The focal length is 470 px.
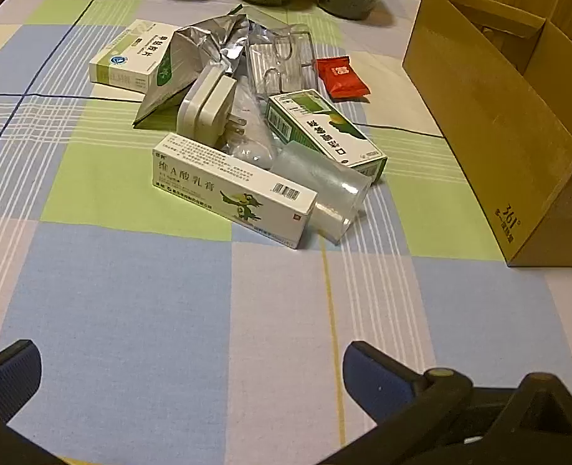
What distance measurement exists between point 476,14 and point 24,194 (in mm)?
588

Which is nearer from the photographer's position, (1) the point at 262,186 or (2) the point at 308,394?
(2) the point at 308,394

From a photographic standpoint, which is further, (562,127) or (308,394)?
(562,127)

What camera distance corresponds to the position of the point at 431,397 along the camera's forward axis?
87 millimetres

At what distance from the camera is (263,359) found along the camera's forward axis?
291 mm

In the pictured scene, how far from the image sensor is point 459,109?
47.0 cm

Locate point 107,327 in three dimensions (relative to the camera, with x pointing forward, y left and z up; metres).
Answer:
(0.278, 0.112, -0.061)

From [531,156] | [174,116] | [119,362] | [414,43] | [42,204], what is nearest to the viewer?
[119,362]

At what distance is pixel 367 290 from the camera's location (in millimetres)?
341

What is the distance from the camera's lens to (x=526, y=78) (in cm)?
60.8

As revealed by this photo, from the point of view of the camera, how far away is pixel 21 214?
314 mm

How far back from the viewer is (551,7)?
2.901 ft

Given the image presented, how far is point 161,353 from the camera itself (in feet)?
0.906

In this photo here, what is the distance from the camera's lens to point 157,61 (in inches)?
17.36

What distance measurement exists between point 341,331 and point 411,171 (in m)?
0.201

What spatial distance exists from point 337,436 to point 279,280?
0.116m

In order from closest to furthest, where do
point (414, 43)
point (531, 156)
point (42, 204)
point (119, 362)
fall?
point (119, 362), point (42, 204), point (531, 156), point (414, 43)

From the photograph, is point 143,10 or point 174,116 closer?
point 174,116

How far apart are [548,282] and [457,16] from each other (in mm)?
284

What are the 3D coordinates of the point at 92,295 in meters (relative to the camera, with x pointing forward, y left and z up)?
(0.289, 0.127, -0.042)

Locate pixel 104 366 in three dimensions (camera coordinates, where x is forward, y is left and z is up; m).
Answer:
(0.261, 0.108, -0.082)

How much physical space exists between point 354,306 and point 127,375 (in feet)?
0.532

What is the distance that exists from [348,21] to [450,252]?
0.433 meters
